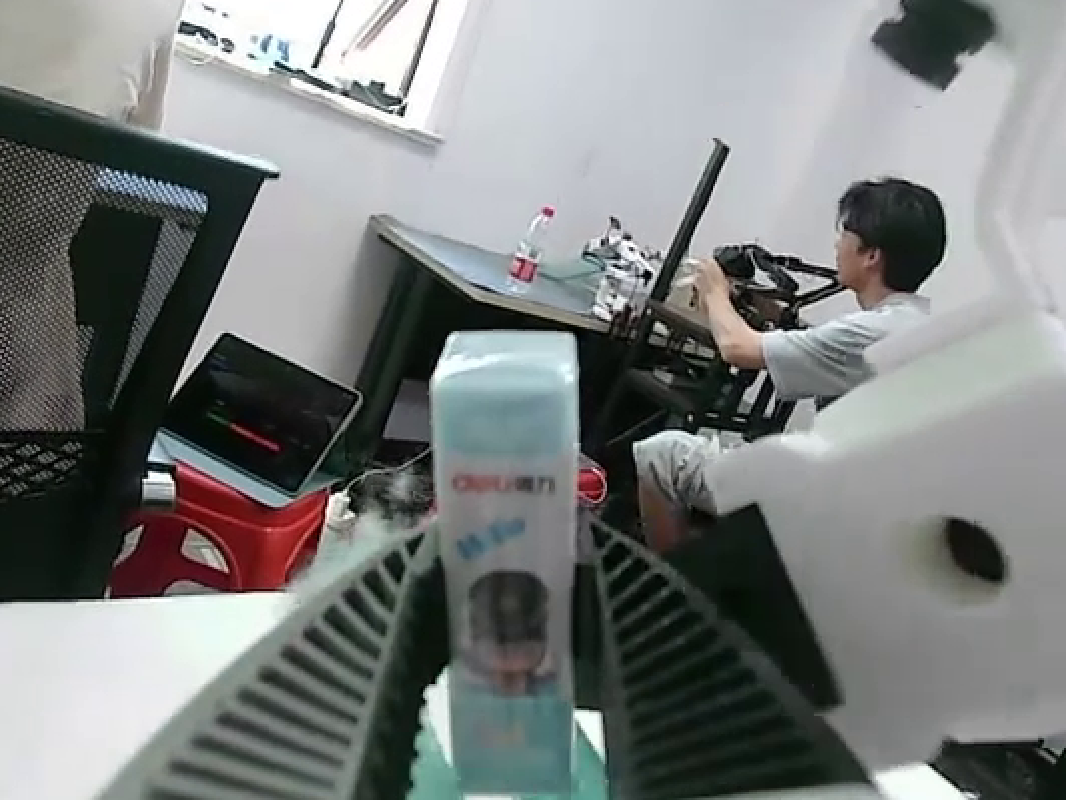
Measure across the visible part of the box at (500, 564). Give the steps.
Real size ≈ 1.7 cm
Edge pixels: (443, 564), (574, 564)
Apparent size = 574 - 443 = 131 px
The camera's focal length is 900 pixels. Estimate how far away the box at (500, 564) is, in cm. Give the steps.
Depth = focal length · real size / apparent size = 900 · 1.7 / 131 = 11.7 cm
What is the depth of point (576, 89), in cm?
235.4
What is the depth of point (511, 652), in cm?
12.0
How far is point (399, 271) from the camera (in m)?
2.266
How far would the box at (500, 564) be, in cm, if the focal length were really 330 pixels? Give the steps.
Depth = focal length · real size / apparent size = 330 · 1.7 / 131 = 4.3 cm
